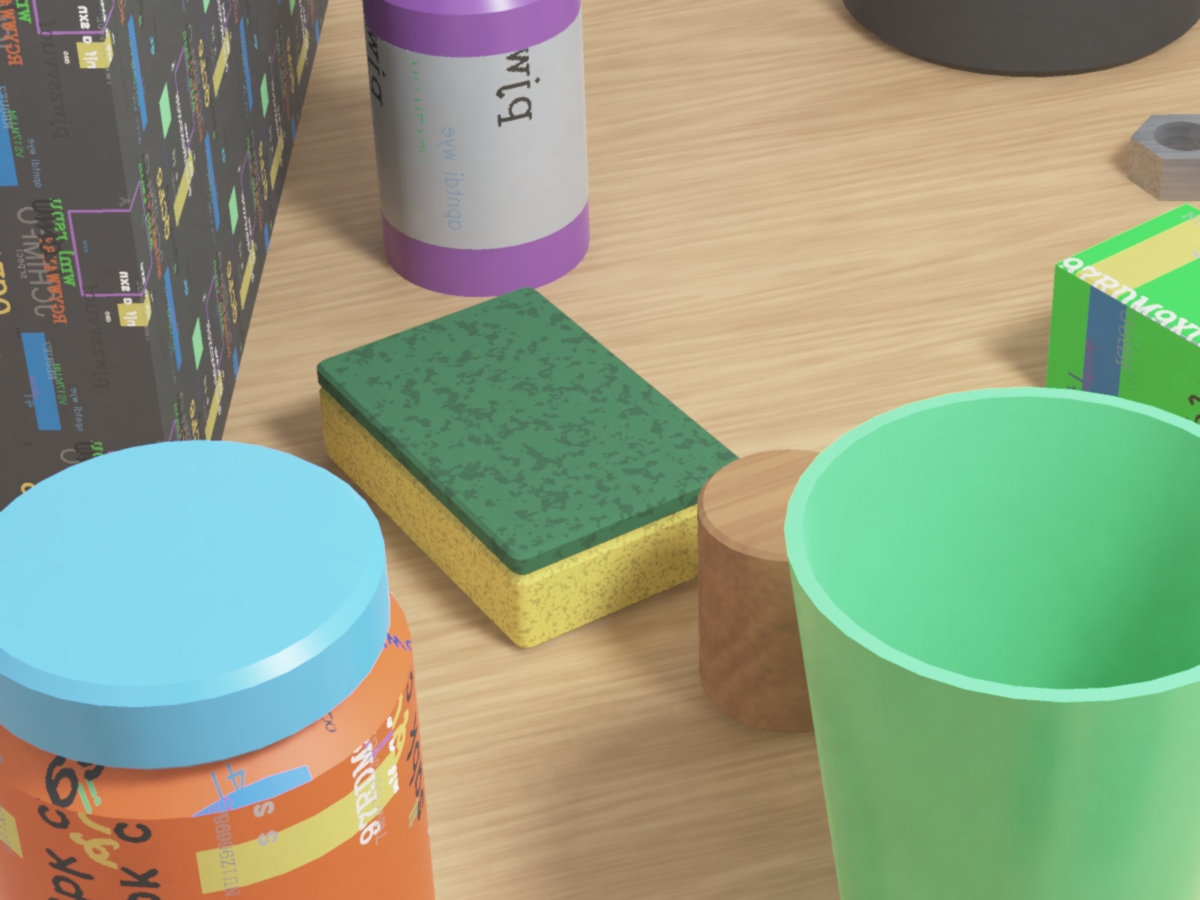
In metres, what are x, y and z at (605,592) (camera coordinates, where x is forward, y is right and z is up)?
(0.614, 0.001, -0.032)

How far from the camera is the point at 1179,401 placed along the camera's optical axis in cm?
64.6

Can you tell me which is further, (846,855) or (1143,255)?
(1143,255)

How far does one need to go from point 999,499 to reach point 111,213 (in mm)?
197

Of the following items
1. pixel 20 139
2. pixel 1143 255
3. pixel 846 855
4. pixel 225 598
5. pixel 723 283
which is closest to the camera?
pixel 225 598

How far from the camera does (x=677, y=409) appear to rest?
2.094 feet

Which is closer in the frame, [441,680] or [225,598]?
[225,598]

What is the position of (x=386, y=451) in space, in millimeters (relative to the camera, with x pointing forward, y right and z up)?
(640, -50, 0)

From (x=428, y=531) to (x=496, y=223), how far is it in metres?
0.118

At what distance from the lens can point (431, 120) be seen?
0.704m

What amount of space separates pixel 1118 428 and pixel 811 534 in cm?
6.4

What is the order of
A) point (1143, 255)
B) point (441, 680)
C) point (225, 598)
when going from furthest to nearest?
point (1143, 255) → point (441, 680) → point (225, 598)

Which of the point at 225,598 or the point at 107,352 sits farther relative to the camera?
the point at 107,352

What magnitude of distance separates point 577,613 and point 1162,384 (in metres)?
0.152

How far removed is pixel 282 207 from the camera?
2.544ft

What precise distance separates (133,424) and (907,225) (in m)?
0.247

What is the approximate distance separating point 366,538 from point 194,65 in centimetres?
28.4

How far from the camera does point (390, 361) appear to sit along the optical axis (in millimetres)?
659

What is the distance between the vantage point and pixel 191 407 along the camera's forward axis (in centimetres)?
64.2

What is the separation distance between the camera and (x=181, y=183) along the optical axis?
0.632m

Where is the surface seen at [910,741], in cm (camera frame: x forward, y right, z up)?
(45.4, 5.1, -4.8)

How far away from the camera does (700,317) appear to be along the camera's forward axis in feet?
2.367

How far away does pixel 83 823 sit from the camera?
37.8 centimetres
